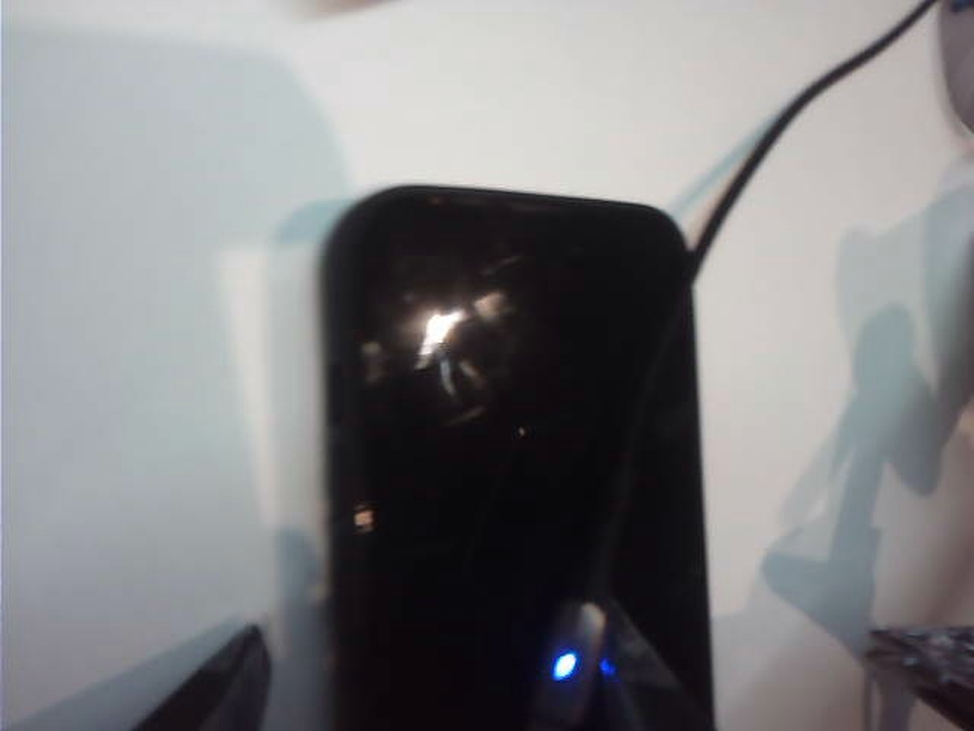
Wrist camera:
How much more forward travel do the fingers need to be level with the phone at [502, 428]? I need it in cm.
3.3 cm
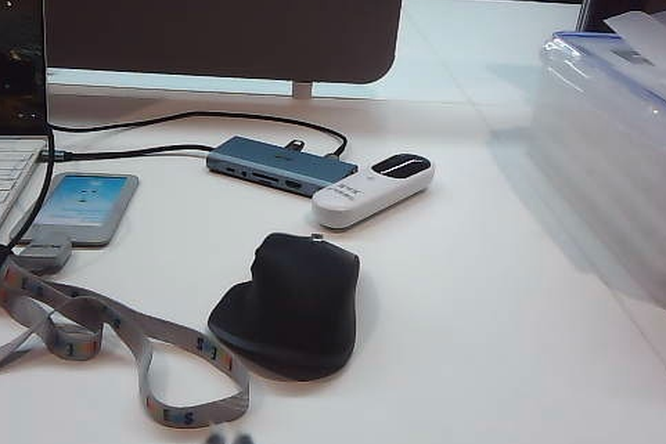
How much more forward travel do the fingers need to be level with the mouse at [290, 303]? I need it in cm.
19.2 cm
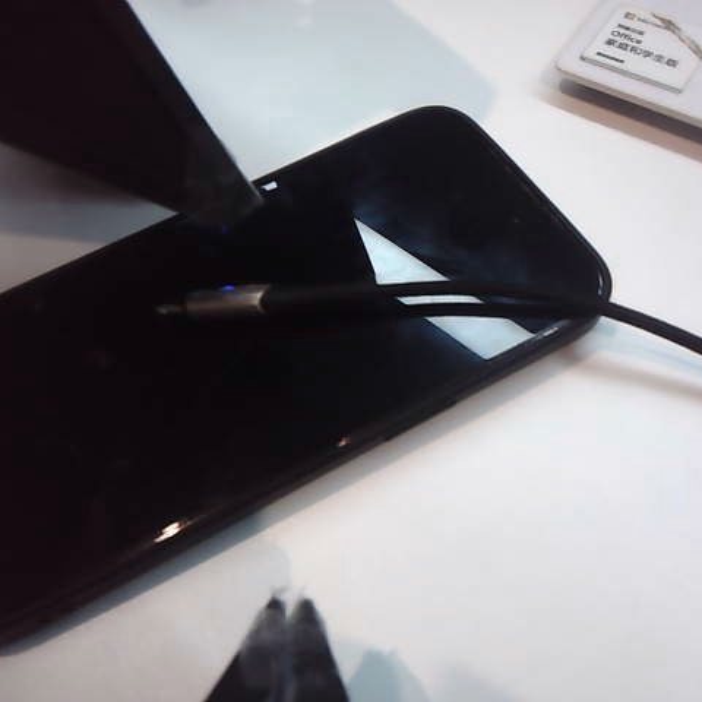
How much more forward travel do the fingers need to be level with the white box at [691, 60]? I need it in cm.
15.0 cm
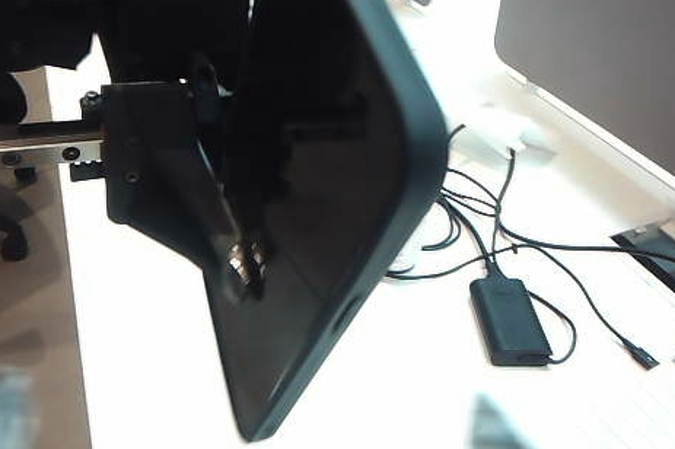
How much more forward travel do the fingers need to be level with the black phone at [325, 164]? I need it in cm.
6.3 cm
